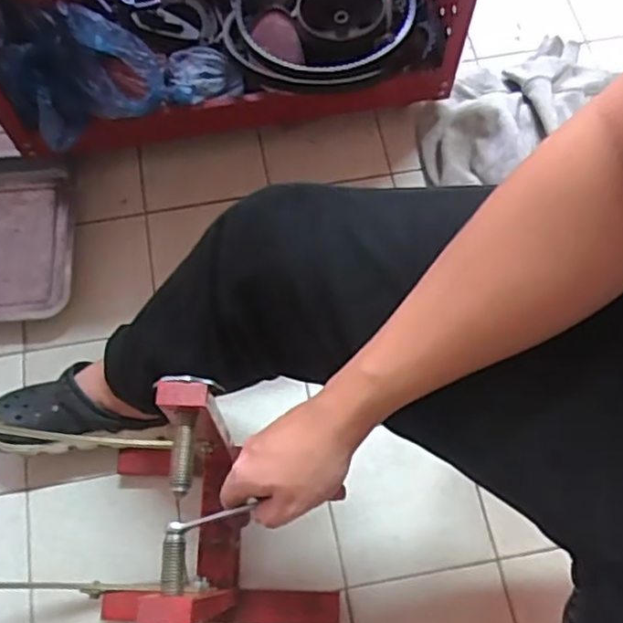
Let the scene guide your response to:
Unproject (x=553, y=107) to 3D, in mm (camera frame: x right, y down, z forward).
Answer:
(379, -319, 1027)

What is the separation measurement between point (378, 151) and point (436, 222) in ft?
2.02

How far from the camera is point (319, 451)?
0.40 meters

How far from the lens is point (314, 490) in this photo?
412mm

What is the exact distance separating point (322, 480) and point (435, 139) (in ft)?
2.54

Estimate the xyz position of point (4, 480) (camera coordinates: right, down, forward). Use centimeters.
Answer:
(-40.2, 22.0, 80.7)

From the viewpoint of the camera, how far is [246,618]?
750 mm

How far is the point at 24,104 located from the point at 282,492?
0.69m

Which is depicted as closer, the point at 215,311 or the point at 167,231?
the point at 215,311

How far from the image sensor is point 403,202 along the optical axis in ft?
1.51

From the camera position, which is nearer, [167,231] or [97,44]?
[97,44]

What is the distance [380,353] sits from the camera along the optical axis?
0.40m

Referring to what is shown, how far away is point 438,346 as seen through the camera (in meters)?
0.37

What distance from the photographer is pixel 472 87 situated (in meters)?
1.06

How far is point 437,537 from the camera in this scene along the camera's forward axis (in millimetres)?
815

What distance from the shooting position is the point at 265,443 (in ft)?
1.42

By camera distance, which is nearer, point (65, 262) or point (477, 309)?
point (477, 309)

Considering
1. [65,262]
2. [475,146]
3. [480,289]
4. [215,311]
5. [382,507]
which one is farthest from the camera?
[475,146]

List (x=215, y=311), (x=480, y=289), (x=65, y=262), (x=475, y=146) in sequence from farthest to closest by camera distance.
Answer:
(x=475, y=146)
(x=65, y=262)
(x=215, y=311)
(x=480, y=289)

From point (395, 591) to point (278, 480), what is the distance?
0.47 m

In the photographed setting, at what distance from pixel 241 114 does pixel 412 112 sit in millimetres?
278

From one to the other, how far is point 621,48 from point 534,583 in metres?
0.89

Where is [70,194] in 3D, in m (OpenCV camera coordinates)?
(-0.360, -0.175, 0.947)
